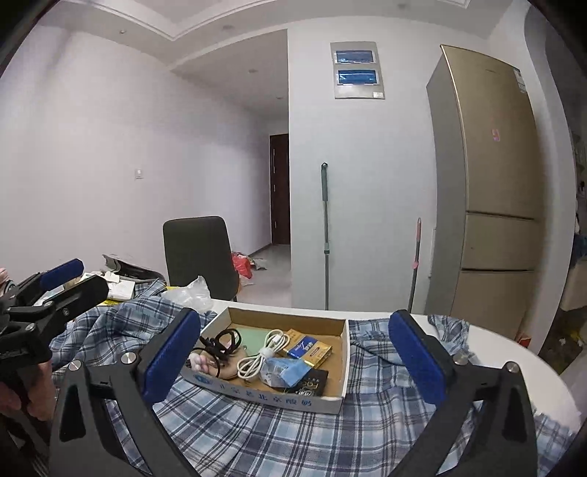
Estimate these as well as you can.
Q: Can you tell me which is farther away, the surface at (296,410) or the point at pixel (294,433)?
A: surface at (296,410)
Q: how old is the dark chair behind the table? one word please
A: unknown
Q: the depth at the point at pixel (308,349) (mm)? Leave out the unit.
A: 344
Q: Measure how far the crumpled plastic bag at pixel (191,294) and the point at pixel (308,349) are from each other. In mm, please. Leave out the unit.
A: 309
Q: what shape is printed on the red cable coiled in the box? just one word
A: white (the coiled cable isn't red, and no printed shape is visible)
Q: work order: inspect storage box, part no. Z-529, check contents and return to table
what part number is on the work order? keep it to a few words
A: part no. Z-529
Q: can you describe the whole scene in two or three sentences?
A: a white table partly covered with a plaid cloth holds a shallow box of cables and small packets, with dark gripper fingers with blue pads in the foreground. behind it are a dark chair, white walls, a tall metallic-looking cabinet or fridge and a doorway leading to another area.
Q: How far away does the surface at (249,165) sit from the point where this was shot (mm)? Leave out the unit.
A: 3434
